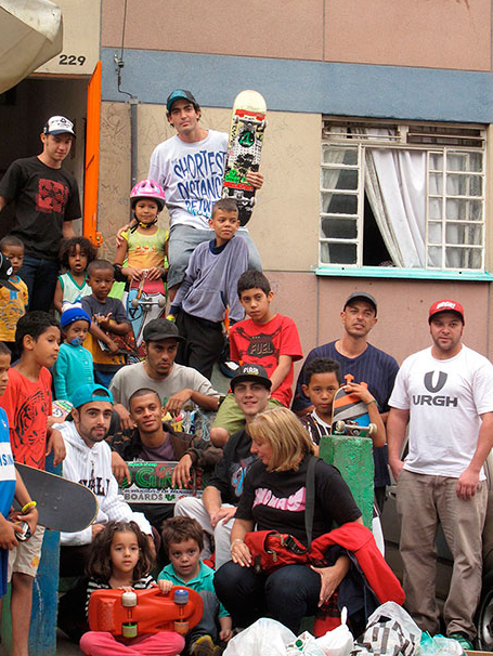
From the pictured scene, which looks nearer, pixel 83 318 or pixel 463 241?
pixel 83 318

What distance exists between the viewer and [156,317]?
910 cm

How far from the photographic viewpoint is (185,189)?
31.8 feet

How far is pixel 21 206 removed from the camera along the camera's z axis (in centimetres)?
928

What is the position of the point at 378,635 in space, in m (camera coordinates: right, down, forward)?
(0.66, 1.55, 5.84)

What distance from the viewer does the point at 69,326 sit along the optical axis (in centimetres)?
817

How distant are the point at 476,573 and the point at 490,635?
0.37m

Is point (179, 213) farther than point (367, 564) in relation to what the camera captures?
Yes

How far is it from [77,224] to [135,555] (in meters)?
6.34

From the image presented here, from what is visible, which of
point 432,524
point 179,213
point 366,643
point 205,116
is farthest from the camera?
point 205,116

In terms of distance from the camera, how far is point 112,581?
6.62m

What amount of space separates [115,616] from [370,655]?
148 cm

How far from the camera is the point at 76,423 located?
7126mm

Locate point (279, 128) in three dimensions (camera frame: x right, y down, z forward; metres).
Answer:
(0.33, -2.06, 11.79)

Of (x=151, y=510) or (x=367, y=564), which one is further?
(x=151, y=510)

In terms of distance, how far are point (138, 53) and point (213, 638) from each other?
6.65 m

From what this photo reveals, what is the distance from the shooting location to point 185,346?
29.9ft

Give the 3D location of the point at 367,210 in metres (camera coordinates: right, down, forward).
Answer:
(1.30, -1.26, 12.28)

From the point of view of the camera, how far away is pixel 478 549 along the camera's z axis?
7.05 meters

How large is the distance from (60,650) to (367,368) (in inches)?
109

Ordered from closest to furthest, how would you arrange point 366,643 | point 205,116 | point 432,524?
point 366,643 < point 432,524 < point 205,116

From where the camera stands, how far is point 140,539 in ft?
21.8

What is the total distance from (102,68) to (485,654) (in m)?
7.30
